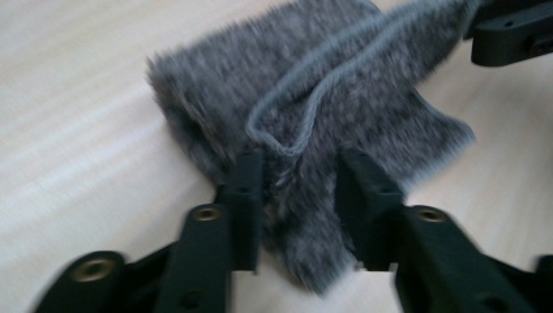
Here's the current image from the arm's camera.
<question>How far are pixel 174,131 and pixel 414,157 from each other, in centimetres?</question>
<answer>13.8 cm</answer>
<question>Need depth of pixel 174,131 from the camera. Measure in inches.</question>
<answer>5.6 in</answer>
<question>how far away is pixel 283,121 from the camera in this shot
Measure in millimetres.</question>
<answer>128 mm</answer>
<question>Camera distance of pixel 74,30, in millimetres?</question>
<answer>154 mm</answer>
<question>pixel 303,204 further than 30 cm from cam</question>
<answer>no</answer>
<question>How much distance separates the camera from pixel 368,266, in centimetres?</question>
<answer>8.0 cm</answer>
